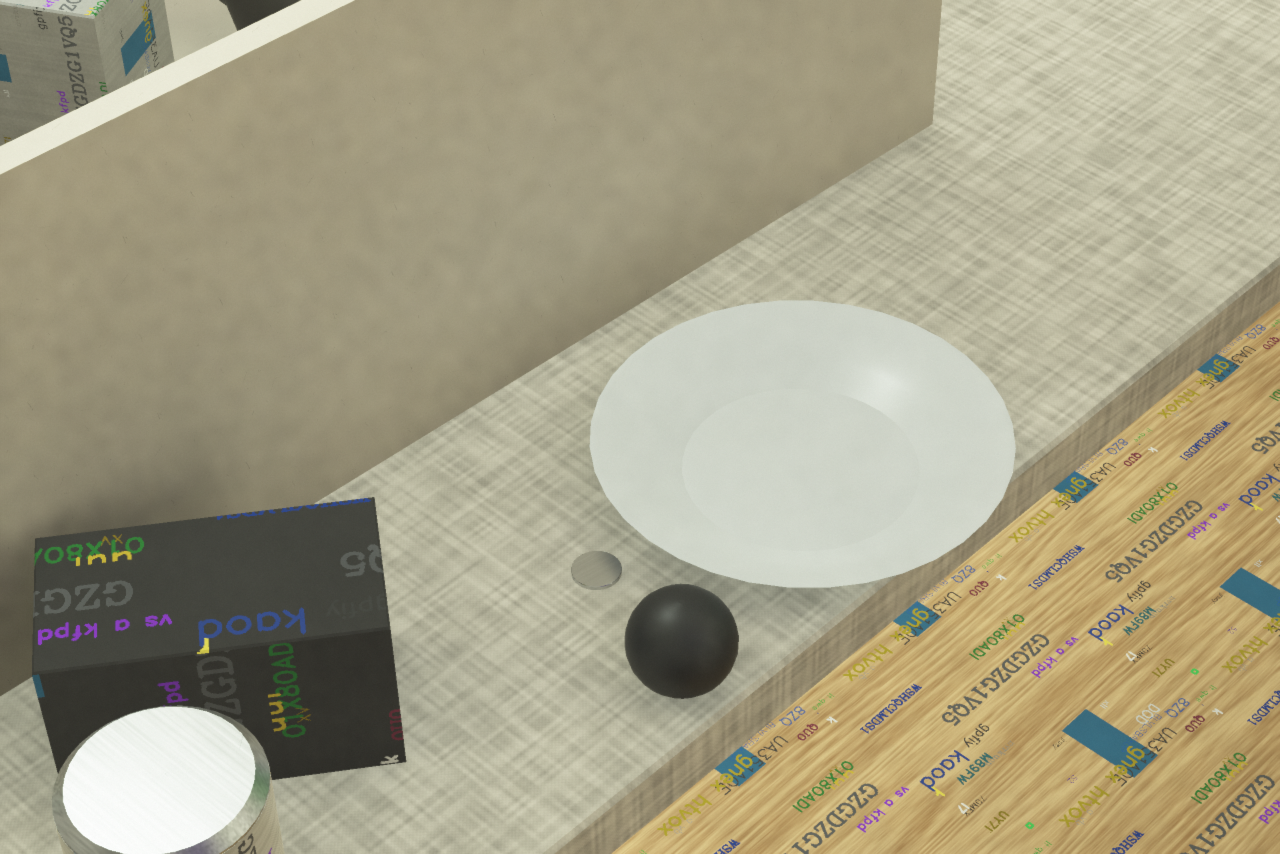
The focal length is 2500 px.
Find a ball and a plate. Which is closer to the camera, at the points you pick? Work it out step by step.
Ball: at (681, 641), depth ≈ 91.4 cm
Plate: at (802, 444), depth ≈ 104.1 cm
Compare the depths: 91.4 < 104.1
Answer: ball
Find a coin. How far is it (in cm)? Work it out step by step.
Position in the image: (596, 570)
Edge pixels: (571, 570), (621, 570)
Span in pixels = 621 - 571 = 50 px
Actual span ≈ 2.0 cm
Distance = focal length * actual span / span in pixels = 2500 * 2.0 / 50 = 100.0 cm
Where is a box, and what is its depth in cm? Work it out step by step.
Position in the image: (225, 632)
Edge pixels: (32, 674), (390, 630)
Span in pixels = sqrt((390 - 32)^2 + (674 - 630)^2) = 361 px
Actual span ≈ 12.3 cm
Distance = focal length * actual span / span in pixels = 2500 * 12.3 / 361 = 85.2 cm
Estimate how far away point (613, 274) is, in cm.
109.2
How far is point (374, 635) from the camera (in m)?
0.87
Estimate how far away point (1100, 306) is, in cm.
111.0
